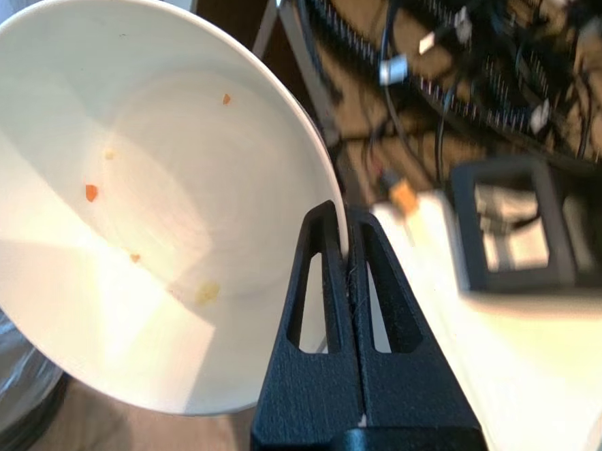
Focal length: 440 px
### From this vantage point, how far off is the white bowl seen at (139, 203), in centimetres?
about 17.7 cm

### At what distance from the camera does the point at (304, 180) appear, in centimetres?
about 15.1 cm

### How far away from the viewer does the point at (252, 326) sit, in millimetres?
about 175 mm

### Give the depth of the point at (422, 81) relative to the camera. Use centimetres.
about 32.3 cm

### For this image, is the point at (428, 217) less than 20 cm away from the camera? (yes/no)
no

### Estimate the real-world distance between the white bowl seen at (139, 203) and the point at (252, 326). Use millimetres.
about 67 mm

